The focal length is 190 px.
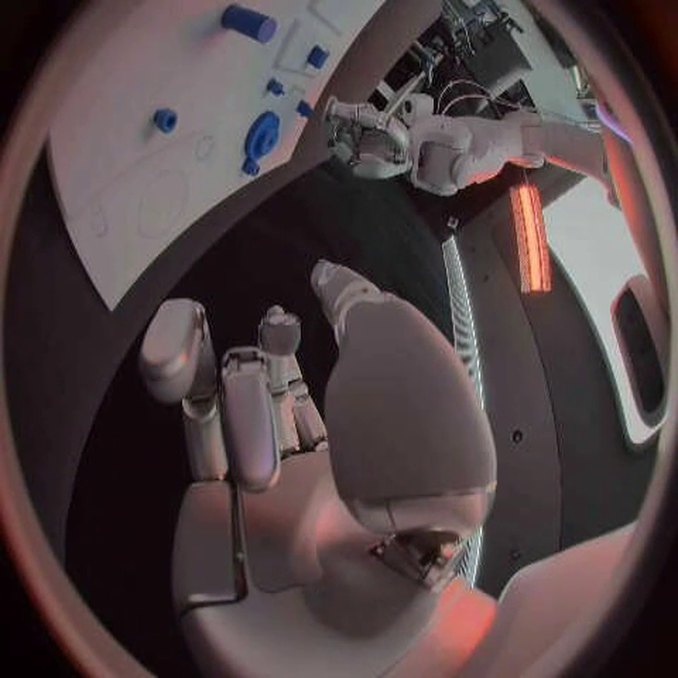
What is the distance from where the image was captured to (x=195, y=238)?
234 mm

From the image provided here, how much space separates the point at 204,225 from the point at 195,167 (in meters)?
0.12

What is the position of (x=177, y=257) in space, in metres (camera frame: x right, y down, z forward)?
(-0.226, -0.094, 0.212)

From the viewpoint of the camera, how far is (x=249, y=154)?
0.20 m

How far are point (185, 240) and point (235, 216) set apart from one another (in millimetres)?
134

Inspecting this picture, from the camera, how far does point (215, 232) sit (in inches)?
11.11

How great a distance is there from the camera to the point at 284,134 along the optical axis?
25.1 cm

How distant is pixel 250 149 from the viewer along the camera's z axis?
19.0cm

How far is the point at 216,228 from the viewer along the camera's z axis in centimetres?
27.8

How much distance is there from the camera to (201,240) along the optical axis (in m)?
0.25

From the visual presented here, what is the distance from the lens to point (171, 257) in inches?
7.76

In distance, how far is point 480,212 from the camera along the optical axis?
6.991ft

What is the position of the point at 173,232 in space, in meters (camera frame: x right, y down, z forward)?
(-0.189, -0.100, 0.164)

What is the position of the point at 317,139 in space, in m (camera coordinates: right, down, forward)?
(-0.043, -0.424, 0.400)
